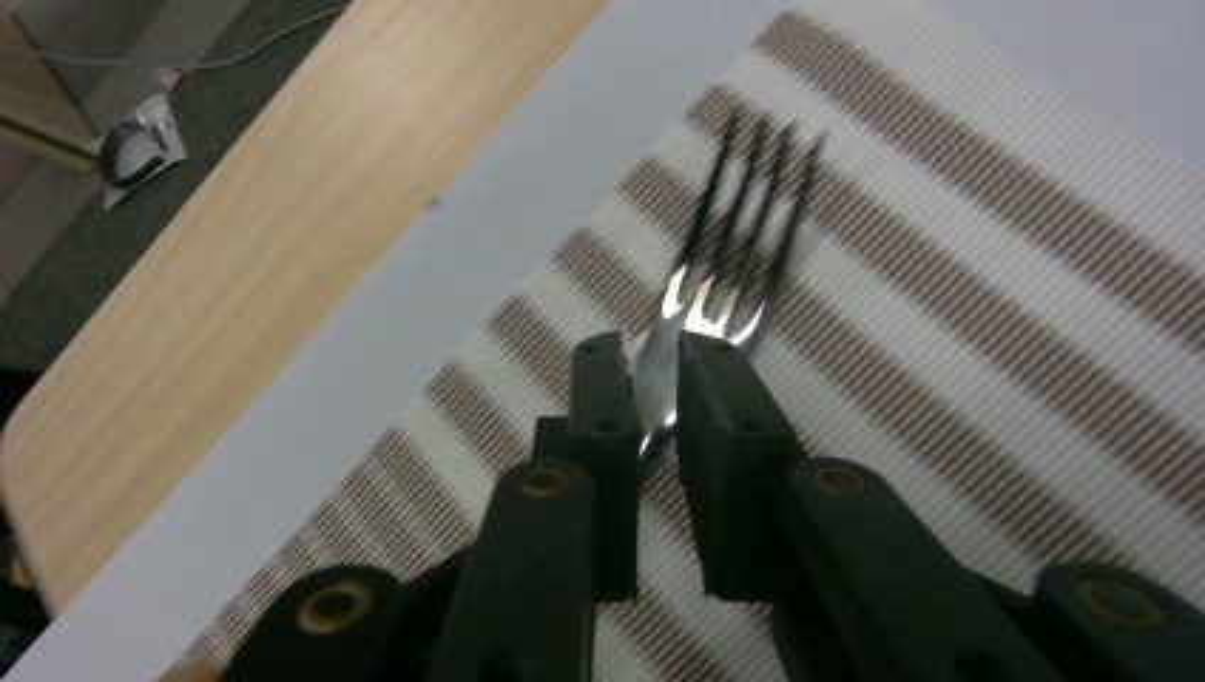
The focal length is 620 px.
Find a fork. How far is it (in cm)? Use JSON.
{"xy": [717, 299], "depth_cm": 13.6}
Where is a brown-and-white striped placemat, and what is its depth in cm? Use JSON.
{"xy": [981, 362], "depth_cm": 11.9}
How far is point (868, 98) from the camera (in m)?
0.135
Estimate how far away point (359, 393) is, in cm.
16.1
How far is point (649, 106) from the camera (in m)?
0.150
